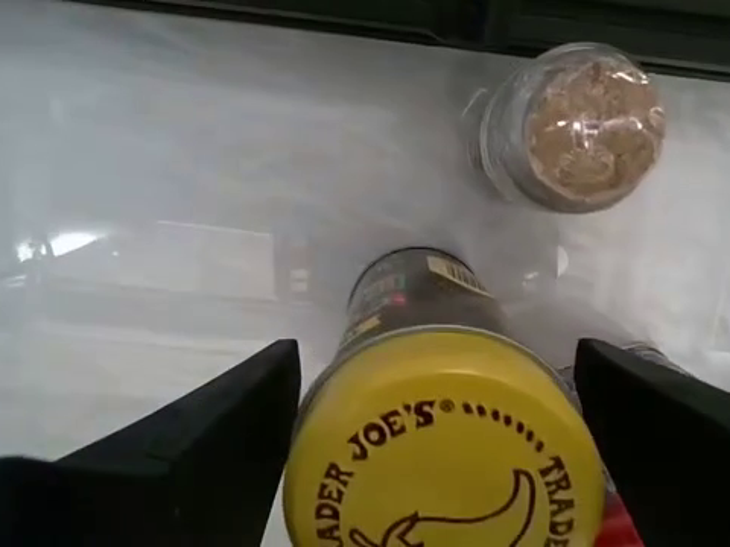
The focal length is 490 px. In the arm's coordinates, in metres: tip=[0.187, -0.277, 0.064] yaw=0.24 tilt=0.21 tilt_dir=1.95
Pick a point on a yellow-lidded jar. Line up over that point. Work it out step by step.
Yellow-lidded jar: at (437, 445)
Going straight down, the gripper lands at: (443, 357)
Offset right in the image ~ -0.004 m
Offset up in the image ~ -0.001 m
Image right, in the arm's axes = (cos(yaw), sin(yaw)) = (cos(0.24), sin(0.24)) = (0.971, 0.238)
Image up, in the arm's axes = (-sin(yaw), cos(yaw)) = (-0.238, 0.971)
Move = offset right * image right + offset up * image up = -0.004 * (0.971, 0.238) + (-0.001) * (-0.238, 0.971) = (-0.004, -0.002) m
Target = tip + move = (0.187, -0.277) + (-0.004, -0.002) = (0.183, -0.279) m
Distance to move = sqrt((-0.004)**2 + (-0.002)**2) = 0.004 m
Lined up before moving (within 0.02 m)? 0.004 < 0.02, so yes
